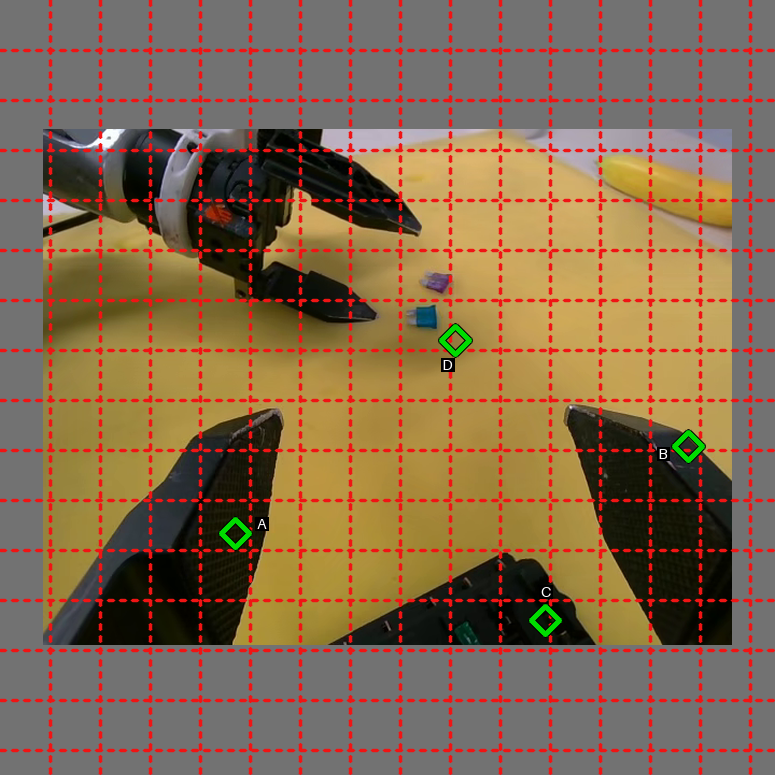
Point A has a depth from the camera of 7.3 cm.
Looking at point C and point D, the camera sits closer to point C.
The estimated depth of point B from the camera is 7.2 cm.
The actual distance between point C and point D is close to 15.1 cm.
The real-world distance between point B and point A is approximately 7.9 cm.
